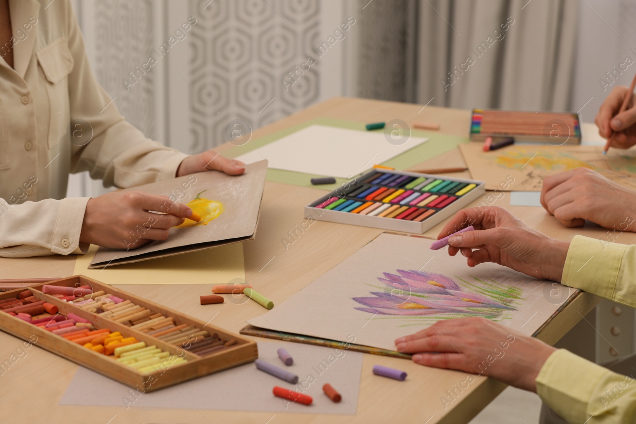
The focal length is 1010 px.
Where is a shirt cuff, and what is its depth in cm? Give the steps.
Pixel: (593, 266)
Edges: (565, 262), (619, 269)
Size in pixels = √((619 − 565)² + (269 − 262)²) = 54 px
Physical size ≈ 7.0 cm
Depth = focal length × physical size / size in pixels = 1010 × 7.0 / 54 = 130.9 cm
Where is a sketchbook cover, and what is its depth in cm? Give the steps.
Pixel: (198, 235)
Edges: (90, 268), (264, 183)
Size in pixels = √((264 − 90)² + (268 − 183)²) = 194 px
Physical size ≈ 26.9 cm
Depth = focal length × physical size / size in pixels = 1010 × 26.9 / 194 = 140.0 cm
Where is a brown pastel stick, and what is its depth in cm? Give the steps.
Pixel: (229, 288)
Edges: (212, 289), (251, 287)
Size in pixels = √((251 − 212)² + (289 − 287)²) = 39 px
Physical size ≈ 5.0 cm
Depth = focal length × physical size / size in pixels = 1010 × 5.0 / 39 = 129.5 cm
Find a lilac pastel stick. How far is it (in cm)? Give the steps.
Pixel: (446, 239)
Edges: (431, 248), (472, 226)
Size in pixels = √((472 − 431)² + (248 − 226)²) = 47 px
Physical size ≈ 6.2 cm
Depth = focal length × physical size / size in pixels = 1010 × 6.2 / 47 = 133.2 cm
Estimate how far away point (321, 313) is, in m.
1.219
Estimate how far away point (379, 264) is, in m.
1.348
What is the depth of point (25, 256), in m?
1.381
